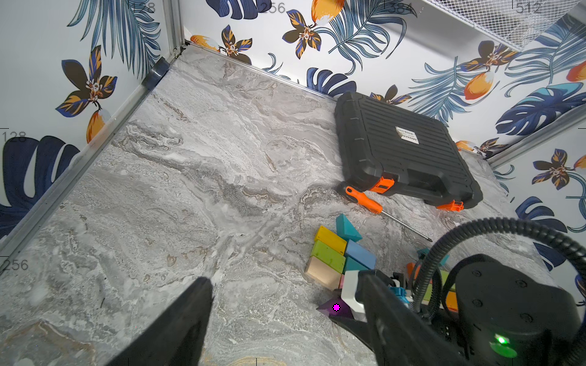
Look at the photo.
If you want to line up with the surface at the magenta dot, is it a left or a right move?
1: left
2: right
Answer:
2
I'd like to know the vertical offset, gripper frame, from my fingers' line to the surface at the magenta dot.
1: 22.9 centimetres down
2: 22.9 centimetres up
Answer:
1
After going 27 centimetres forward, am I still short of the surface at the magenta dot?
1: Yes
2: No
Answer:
2
